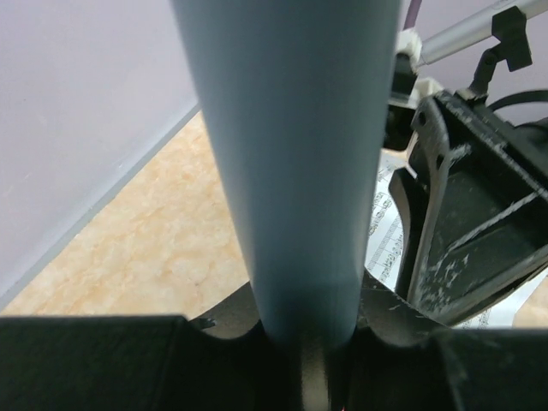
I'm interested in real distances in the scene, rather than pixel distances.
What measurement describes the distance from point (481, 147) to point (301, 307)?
0.488 ft

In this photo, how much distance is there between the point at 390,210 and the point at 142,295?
0.347m

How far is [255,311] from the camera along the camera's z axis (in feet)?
0.274

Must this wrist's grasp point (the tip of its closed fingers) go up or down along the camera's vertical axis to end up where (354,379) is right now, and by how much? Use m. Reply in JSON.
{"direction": "down", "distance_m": 0.023}

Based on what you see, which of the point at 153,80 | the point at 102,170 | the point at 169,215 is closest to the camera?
the point at 169,215

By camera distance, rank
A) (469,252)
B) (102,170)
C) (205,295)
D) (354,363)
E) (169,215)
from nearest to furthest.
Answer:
(354,363), (469,252), (205,295), (169,215), (102,170)

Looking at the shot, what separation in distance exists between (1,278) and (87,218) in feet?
0.406

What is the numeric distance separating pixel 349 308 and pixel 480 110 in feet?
0.536

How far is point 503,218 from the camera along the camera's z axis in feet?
0.512

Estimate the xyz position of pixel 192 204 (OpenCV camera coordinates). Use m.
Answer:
(-0.120, -0.002, 0.569)

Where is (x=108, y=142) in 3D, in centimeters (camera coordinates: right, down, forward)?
(-25.7, -9.9, 60.9)

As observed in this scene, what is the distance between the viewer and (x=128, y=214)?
0.568m

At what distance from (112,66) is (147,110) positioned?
98 mm

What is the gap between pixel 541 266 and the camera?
0.151 m

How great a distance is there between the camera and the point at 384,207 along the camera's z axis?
522mm

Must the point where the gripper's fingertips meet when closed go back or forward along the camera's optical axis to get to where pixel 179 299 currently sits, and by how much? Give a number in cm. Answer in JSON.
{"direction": "forward", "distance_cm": 31.5}

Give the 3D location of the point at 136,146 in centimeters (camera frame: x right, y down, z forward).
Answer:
(-23.3, -10.1, 66.2)

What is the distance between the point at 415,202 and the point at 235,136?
7.52 inches

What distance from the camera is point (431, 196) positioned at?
17.1 cm

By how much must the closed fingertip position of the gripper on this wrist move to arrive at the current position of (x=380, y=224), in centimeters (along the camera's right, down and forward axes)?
(13.2, 0.7, 35.5)

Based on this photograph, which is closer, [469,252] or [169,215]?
[469,252]

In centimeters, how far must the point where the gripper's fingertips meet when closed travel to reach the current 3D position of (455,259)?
6.1

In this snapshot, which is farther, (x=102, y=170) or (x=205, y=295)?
(x=102, y=170)

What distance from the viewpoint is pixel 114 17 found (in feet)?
1.848

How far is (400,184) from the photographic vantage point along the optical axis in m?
0.230

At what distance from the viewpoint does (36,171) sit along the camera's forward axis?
518mm

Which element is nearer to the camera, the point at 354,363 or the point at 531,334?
the point at 531,334
